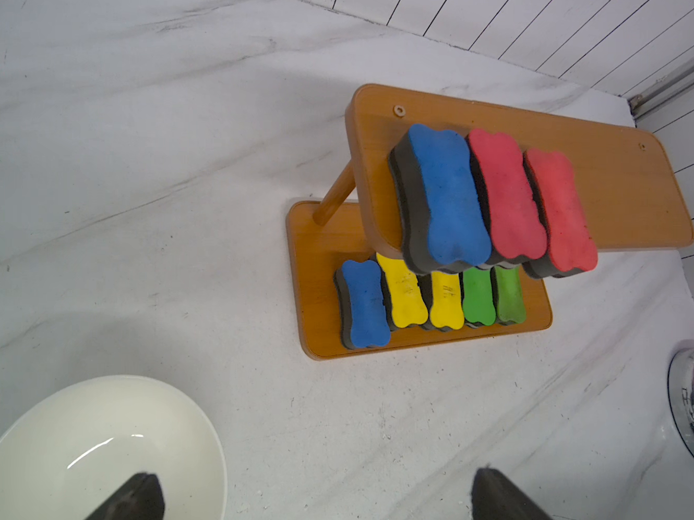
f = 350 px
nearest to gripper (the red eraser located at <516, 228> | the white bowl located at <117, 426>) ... The red eraser
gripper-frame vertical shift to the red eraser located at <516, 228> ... 3.1 centimetres up
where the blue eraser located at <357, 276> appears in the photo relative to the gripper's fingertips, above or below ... Above
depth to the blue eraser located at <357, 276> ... 29.8 centimetres
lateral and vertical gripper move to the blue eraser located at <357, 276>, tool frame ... 4.3 centimetres right, 4.0 centimetres down
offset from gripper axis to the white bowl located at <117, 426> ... 12.8 centimetres left, 9.8 centimetres down
